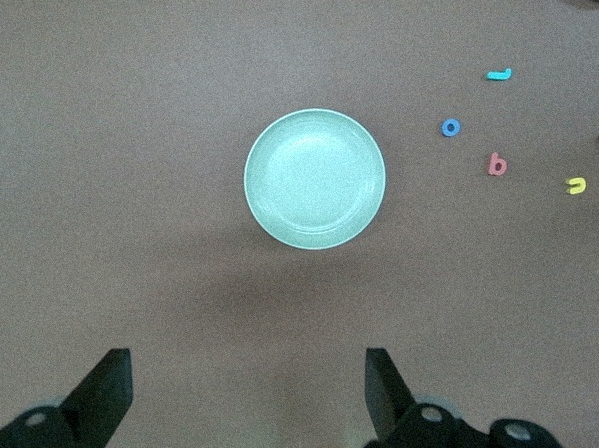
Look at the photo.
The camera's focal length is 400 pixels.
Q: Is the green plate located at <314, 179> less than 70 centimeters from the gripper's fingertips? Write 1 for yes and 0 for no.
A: 1
